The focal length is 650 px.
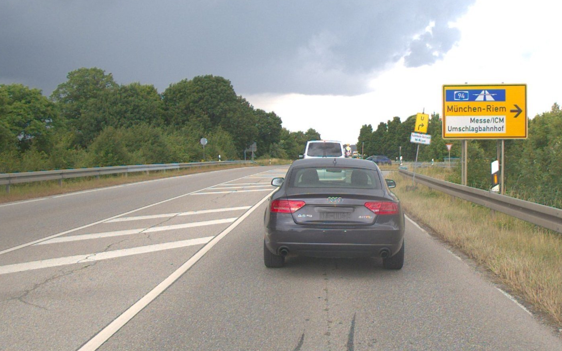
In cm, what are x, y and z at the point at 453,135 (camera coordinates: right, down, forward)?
(492, -107, 1806)

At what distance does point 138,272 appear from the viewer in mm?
8256

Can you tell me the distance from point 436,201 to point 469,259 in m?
7.47

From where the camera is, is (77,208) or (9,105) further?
(9,105)

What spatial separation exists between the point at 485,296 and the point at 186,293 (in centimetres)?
323

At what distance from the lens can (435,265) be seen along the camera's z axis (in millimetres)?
8605

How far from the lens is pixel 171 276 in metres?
7.95

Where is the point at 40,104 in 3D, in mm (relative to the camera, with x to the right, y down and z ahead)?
(-27314, -7762, 75373)

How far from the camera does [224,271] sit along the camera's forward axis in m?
8.34

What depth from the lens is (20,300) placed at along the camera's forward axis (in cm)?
677

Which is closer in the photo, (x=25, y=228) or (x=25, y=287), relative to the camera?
(x=25, y=287)

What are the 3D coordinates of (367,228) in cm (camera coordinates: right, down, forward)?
(100, 58, 741)

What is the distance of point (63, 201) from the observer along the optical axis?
19.5 meters

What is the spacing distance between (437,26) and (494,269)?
11.2 metres

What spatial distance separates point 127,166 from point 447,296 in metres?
26.8

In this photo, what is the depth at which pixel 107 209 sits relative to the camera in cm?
1682

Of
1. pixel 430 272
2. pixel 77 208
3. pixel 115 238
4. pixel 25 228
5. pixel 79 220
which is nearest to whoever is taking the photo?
pixel 430 272

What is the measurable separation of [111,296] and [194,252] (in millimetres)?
3012

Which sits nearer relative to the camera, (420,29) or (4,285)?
(4,285)

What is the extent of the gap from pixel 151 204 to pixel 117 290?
438 inches

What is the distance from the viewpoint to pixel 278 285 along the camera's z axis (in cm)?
742

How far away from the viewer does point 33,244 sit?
10.5 metres

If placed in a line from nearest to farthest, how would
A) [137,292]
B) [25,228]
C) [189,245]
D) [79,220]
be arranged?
1. [137,292]
2. [189,245]
3. [25,228]
4. [79,220]
